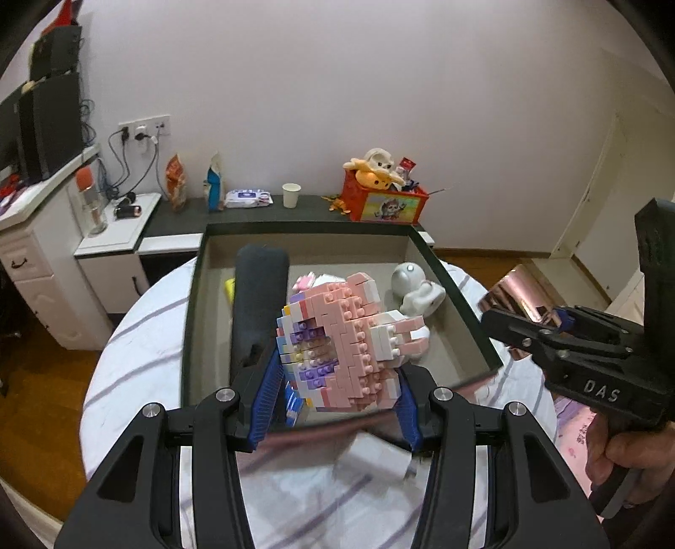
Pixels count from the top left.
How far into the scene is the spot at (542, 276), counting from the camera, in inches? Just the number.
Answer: 74.9
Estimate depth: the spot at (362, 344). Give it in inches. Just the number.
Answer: 3.3
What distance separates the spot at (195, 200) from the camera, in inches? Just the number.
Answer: 38.1
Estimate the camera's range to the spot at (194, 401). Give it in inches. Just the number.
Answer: 6.0
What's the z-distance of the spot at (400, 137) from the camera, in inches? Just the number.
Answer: 41.3
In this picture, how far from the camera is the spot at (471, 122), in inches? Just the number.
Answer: 40.7
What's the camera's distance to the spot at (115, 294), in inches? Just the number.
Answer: 30.5
